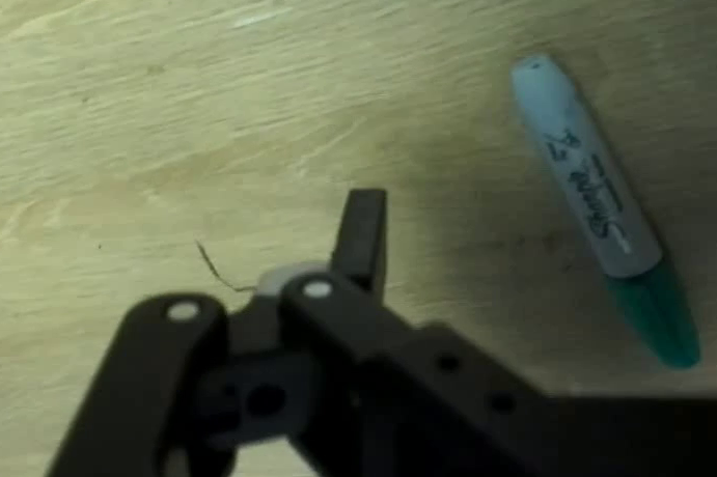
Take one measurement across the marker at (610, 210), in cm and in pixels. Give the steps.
Physical size ≈ 2.0 cm
Edges: (580, 226), (633, 199)
Size in pixels = √((633 − 580)² + (226 − 199)²) = 59 px
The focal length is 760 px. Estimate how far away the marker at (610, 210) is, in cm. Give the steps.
Depth = focal length × physical size ÷ size in pixels = 760 × 2.0 ÷ 59 = 25.8 cm
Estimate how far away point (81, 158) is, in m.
0.276
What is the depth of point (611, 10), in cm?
23.0
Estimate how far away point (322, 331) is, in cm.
10.9
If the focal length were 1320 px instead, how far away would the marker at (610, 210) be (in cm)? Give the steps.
Depth = focal length × physical size ÷ size in pixels = 1320 × 2.0 ÷ 59 = 44.7 cm
